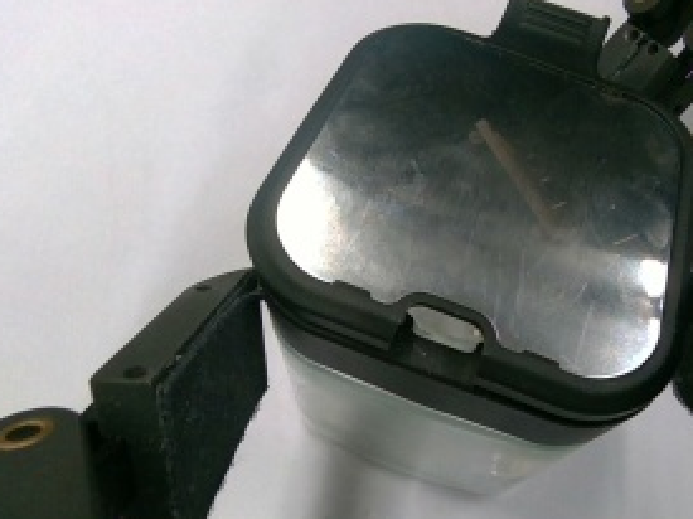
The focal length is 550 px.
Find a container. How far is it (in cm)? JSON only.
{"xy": [472, 212], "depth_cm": 8.6}
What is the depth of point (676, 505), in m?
0.16
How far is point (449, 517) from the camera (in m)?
0.15
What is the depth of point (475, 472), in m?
0.12
